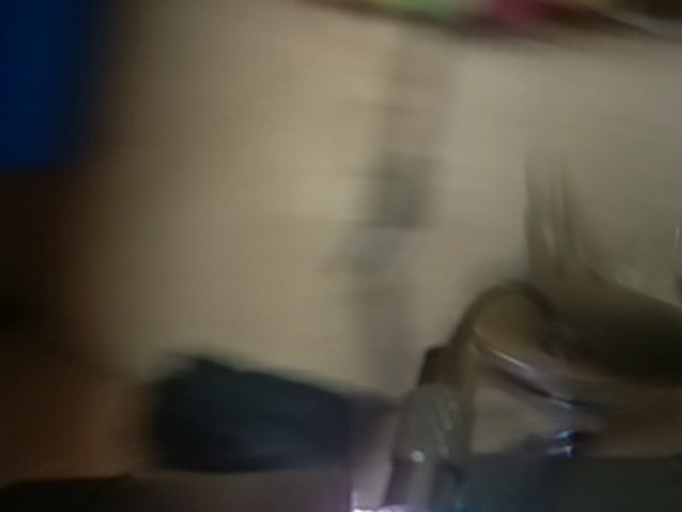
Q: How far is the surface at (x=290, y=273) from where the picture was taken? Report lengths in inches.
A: 5.1
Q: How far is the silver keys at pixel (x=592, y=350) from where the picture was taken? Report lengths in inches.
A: 4.6
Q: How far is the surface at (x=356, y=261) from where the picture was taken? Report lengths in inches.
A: 4.9
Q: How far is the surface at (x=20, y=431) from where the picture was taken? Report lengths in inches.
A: 5.0
